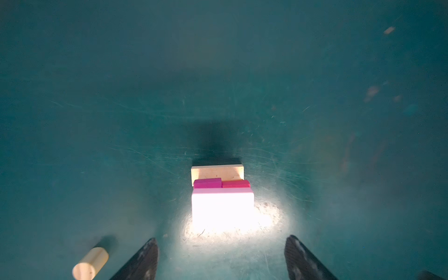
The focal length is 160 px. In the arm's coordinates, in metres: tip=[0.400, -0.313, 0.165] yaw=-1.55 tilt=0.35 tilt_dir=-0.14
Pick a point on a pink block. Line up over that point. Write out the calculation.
Pink block: at (213, 183)
Where the gripper would land: (215, 199)
Error right in the picture ~ -0.002 m
Error up in the picture ~ 0.010 m
Picture right, in the arm's axes = (cos(yaw), sin(yaw)) = (cos(-1.55), sin(-1.55)) = (0.021, -1.000)
Picture up, in the arm's axes = (-sin(yaw), cos(yaw)) = (1.000, 0.021)
Move = error right * picture right + error up * picture up = -0.002 * (0.021, -1.000) + 0.010 * (1.000, 0.021) = (0.010, 0.002) m
Goal = tip + move = (0.400, -0.313) + (0.010, 0.002) = (0.410, -0.311) m
Distance to move = sqrt(0.010**2 + 0.002**2) = 0.010 m
Lined up before moving (within 0.02 m)? 0.010 < 0.02, so yes
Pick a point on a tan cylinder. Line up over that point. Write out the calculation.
Tan cylinder: at (89, 265)
Where the gripper would land: (215, 199)
Error right in the picture ~ -0.180 m
Error up in the picture ~ -0.112 m
Picture right, in the arm's axes = (cos(yaw), sin(yaw)) = (cos(-1.55), sin(-1.55)) = (0.021, -1.000)
Picture up, in the arm's axes = (-sin(yaw), cos(yaw)) = (1.000, 0.021)
Move = error right * picture right + error up * picture up = -0.180 * (0.021, -1.000) + (-0.112) * (1.000, 0.021) = (-0.116, 0.178) m
Goal = tip + move = (0.400, -0.313) + (-0.116, 0.178) = (0.284, -0.135) m
Distance to move = sqrt((-0.116)**2 + 0.178**2) = 0.212 m
Lined up before moving (within 0.02 m)? 0.212 >= 0.02, so no
